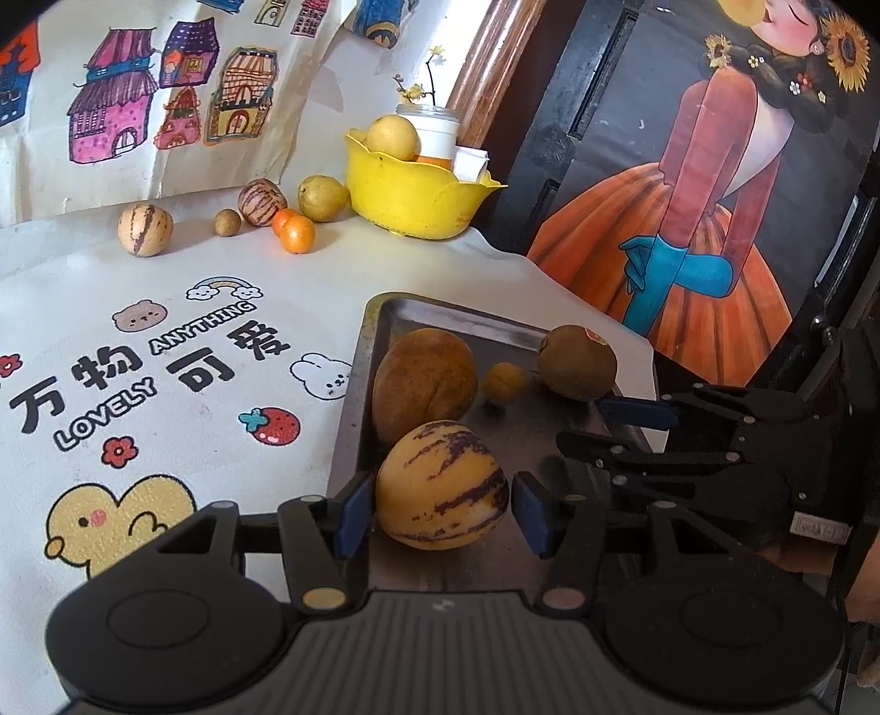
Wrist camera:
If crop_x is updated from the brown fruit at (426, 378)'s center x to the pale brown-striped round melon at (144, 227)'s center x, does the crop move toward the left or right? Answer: Left
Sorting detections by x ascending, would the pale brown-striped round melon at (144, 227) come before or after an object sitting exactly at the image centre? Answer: Before
